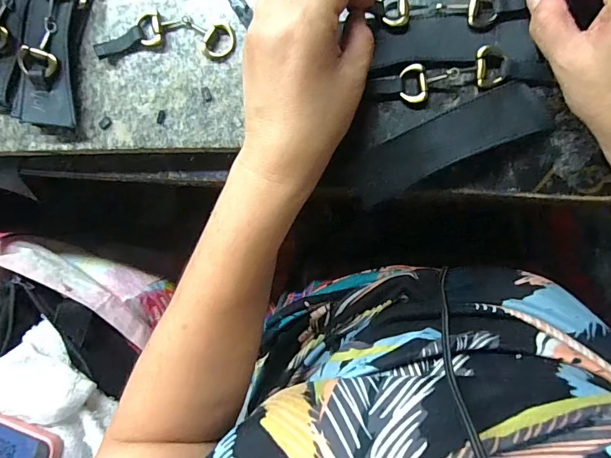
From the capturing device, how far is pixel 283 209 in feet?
0.766

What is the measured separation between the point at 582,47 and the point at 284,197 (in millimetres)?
181

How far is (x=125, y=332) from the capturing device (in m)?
0.376

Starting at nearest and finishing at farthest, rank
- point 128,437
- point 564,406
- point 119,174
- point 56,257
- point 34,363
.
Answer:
1. point 564,406
2. point 128,437
3. point 119,174
4. point 34,363
5. point 56,257

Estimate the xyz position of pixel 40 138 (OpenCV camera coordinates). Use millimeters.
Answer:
(-192, -66, 295)

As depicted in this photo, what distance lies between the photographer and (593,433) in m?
0.181

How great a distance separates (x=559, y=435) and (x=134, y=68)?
1.079ft

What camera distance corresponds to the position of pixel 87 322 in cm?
36.8

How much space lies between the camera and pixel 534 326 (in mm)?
288

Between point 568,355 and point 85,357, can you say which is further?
point 85,357

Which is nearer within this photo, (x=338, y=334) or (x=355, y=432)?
(x=355, y=432)

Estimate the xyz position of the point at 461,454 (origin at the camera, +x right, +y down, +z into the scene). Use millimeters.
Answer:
(74, 106, 193)

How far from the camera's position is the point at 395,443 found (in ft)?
0.660

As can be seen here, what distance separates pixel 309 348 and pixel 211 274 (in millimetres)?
110

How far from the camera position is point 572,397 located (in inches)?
8.13

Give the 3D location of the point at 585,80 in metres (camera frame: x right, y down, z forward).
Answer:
(0.153, -0.081, 0.219)

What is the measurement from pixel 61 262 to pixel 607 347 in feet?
1.573

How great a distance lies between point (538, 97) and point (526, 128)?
0.081 ft

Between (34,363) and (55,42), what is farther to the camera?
(34,363)

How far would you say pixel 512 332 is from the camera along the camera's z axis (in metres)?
0.280

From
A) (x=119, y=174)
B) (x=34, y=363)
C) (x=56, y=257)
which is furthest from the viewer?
(x=56, y=257)

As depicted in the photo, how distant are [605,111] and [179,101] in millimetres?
259

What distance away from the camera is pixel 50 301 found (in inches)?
14.48
